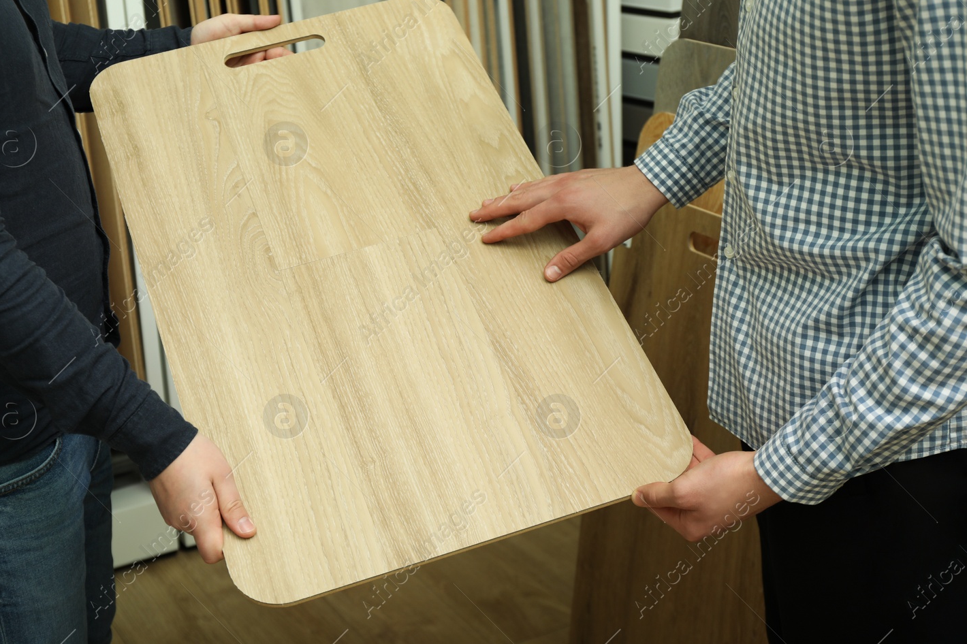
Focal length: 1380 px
(1) is the wooden board sample at (371, 301) thinner than 21 cm across
Return a boolean.
Solution: false
(2) Give the depth of the jeans pocket at (15, 474) relative to the camera.
Solution: 131 cm
(3) How far is the handle cutout in board at (289, 42) from where the picture was taken?
Solution: 145 cm
(4) If I'm looking through this camera, how far away is the shirt sleeve cuff at (790, 474)?
Solution: 116 cm
(5) Estimate the actual length of the handle cutout in board at (289, 42).
Solution: 11 cm
(6) What's the camera's distance to the wooden board sample at (371, 301)?
Solution: 128 cm
